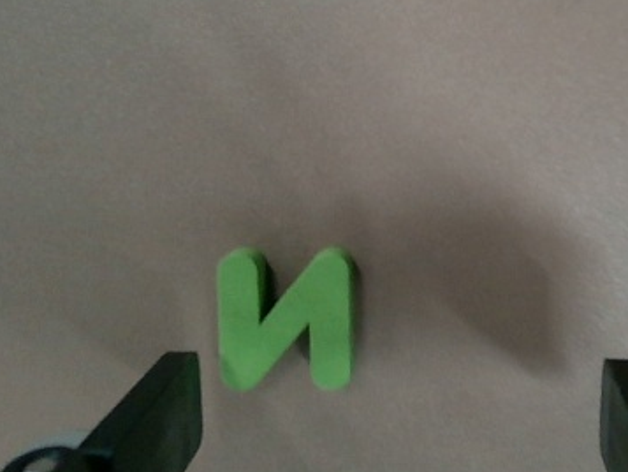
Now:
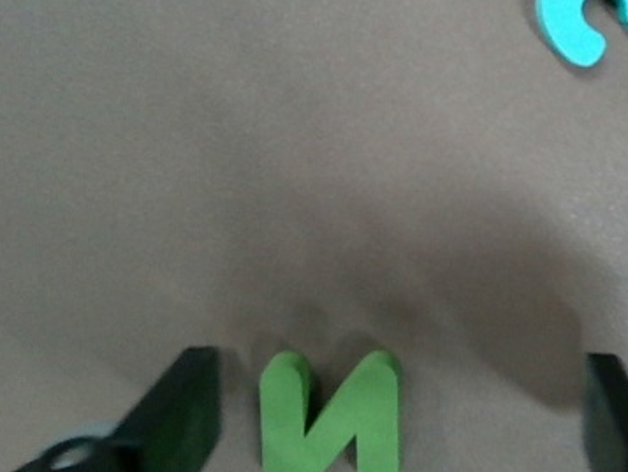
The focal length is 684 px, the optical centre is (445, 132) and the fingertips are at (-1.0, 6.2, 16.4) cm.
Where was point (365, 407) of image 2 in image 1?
[317, 297]
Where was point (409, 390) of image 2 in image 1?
[362, 285]
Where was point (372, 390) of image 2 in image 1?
[324, 280]
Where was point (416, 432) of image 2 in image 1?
[369, 330]
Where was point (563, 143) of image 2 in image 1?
[510, 48]
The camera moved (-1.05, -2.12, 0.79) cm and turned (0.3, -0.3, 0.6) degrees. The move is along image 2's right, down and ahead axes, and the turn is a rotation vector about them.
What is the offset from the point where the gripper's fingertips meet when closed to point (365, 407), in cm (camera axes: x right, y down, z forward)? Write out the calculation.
Same point in image 1: (317, 297)
Lens distortion: small
Without the rotation = (317, 297) rotated by (-0.3, 0.3, -0.6) degrees = (322, 302)
Disparity in y = 302 − 407 = -105 px
Pixels from centre = 302 − 132 = 170 px
Depth = (focal length × move down − pixels from centre × move ahead) / disparity = (684 × (-2.12) − 170 × 0.79) / (-105) = (-1450.08 − 134.3) / (-105) = -1584.38 / (-105) = 15.1 cm
Right of the camera = (x − centre x) × depth / focal length = (365 − 445) × 15.1 / 684 = -1.8 cm
Down from the camera = (y − centre y) × depth / focal length = (407 − 132) × 15.1 / 684 = 6.1 cm
Offset = (right, down, depth) − fingertips = (-1.8, 6.1, 15.1) − (-1.0, 6.2, 16.4) = (-0.8, -0.1, -1.3) cm
Would the fingertips close on that exact spot? yes
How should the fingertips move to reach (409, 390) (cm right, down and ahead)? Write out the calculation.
Same point in image 1: (362, 285)
Lens distortion: small
Without the rotation = (362, 285) rotated by (-0.3, 0.3, -0.6) degrees = (367, 290)
Disparity in y = 290 − 390 = -100 px
Pixels from centre = 290 − 132 = 158 px
Depth = (focal length × move down − pixels from centre × move ahead) / disparity = (684 × (-2.12) − 158 × 0.79) / (-100) = (-1450.08 − 124.82) / (-100) = -1574.9 / (-100) = 15.7 cm
Right of the camera = (x − centre x) × depth / focal length = (409 − 445) × 15.7 / 684 = -0.8 cm
Down from the camera = (y − centre y) × depth / focal length = (390 − 132) × 15.7 / 684 = 5.9 cm
Offset = (right, down, depth) − fingertips = (-0.8, 5.9, 15.7) − (-1.0, 6.2, 16.4) = (0.2, -0.3, -0.7) cm
Would the fingertips close on that exact spot? yes
